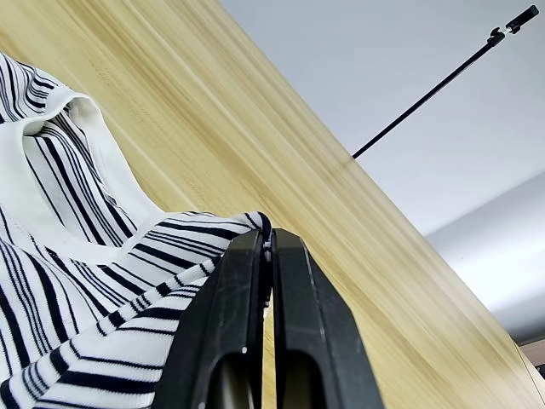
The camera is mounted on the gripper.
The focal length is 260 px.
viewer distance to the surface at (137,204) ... 19.0 cm
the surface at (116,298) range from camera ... 14.4 cm
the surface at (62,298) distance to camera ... 13.1 cm
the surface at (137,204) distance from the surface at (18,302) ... 9.0 cm
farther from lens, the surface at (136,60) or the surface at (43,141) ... the surface at (136,60)
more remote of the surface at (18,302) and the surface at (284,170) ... the surface at (284,170)
